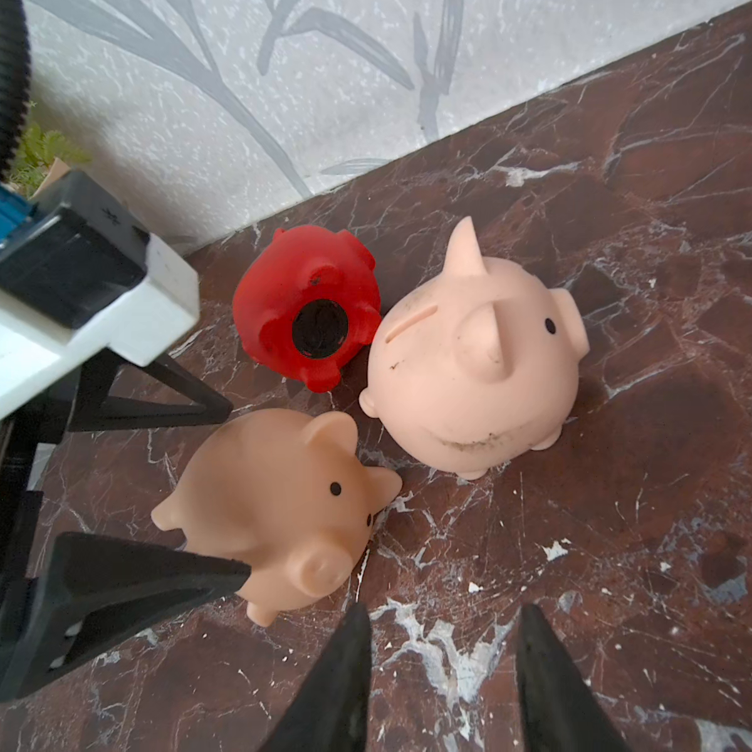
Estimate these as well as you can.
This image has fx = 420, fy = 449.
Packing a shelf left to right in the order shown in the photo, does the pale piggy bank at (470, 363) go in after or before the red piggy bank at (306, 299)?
After.
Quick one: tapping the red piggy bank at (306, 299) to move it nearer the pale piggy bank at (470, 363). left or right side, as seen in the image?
Left.
